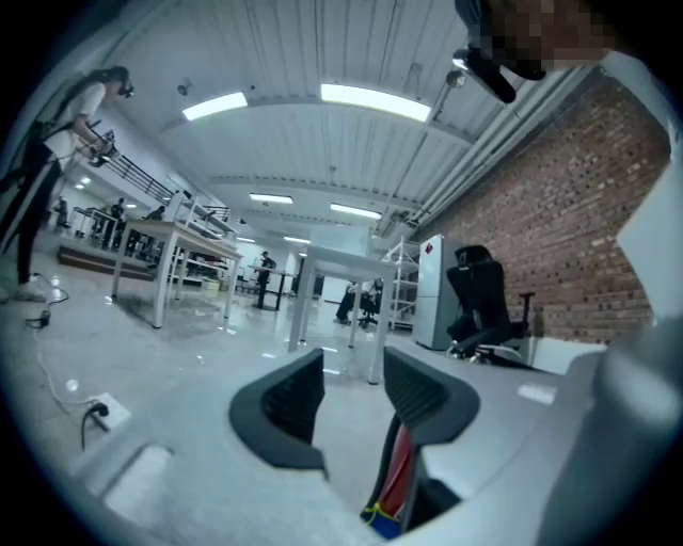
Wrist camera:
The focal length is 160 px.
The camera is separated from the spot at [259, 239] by 451 cm.
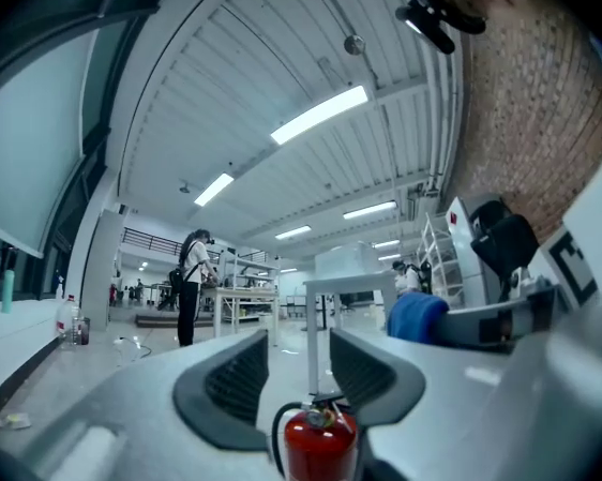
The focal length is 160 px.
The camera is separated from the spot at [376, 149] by 236 cm.
